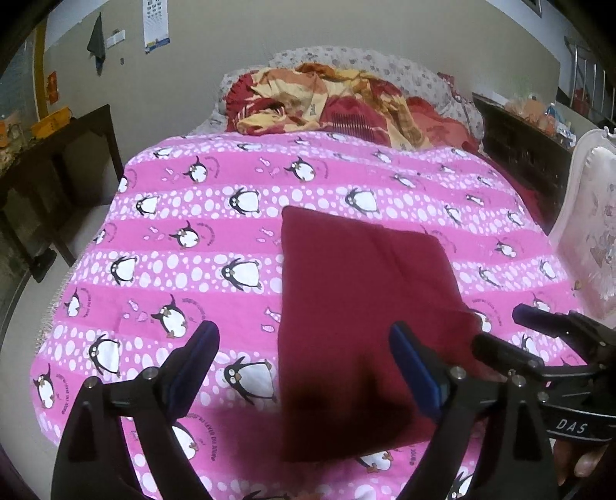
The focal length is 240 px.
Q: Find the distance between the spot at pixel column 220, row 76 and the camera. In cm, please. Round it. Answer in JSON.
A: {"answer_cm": 99}
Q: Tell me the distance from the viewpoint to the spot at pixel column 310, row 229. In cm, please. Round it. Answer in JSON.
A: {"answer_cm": 27}
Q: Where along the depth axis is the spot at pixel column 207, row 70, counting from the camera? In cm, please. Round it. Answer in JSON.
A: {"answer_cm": 96}
